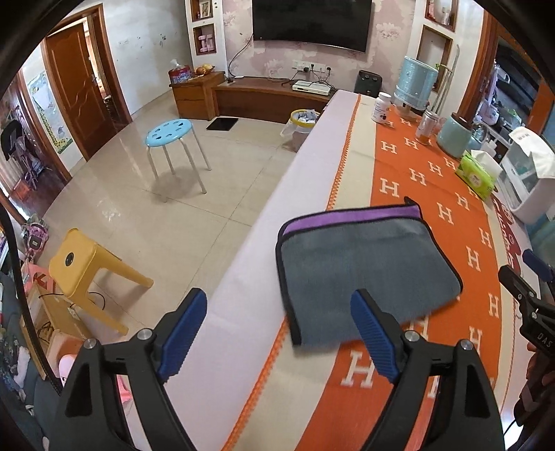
> In this image, which is closer: the spot at (384, 286) or the orange H-patterned tablecloth at (447, 215)?
The spot at (384, 286)
> Find the distance between the spot at (290, 308) and the grey towel at (361, 267). I need it in millimeters.
Around 118 millimeters
> Point to the blue stool, then give the depth in millimeters.
(170, 130), 1052 millimeters
